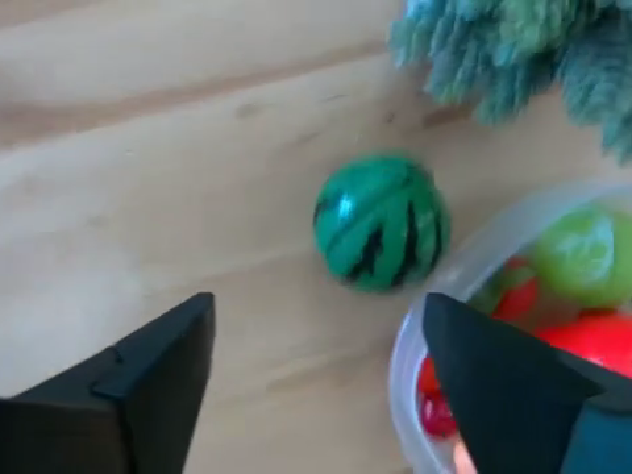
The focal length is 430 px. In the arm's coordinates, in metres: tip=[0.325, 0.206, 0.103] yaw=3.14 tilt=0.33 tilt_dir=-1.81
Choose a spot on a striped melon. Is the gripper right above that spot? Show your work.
Striped melon: pixel (378, 220)
Spot straight below the gripper: (291, 268)
Gap right in the image: about 0.035 m
Gap up in the image: about 0.026 m
Image right, in the arm's axes = (cos(yaw), sin(yaw)) = (cos(3.14), sin(3.14)) = (-1.000, 0.002)
Image up, in the arm's axes = (-sin(yaw), cos(yaw)) = (-0.002, -1.000)
Move = gap right * image right + gap up * image up = 0.035 * (-1.000, 0.002) + 0.026 * (-0.002, -1.000) = (-0.035, -0.026) m
Goal = tip + move = (0.325, 0.206) + (-0.035, -0.026) = (0.290, 0.180) m
Distance to move = sqrt((-0.035)^2 + (-0.026)^2) = 0.044 m
Lined up (within 0.02 m)? 0.044 >= 0.02, so no
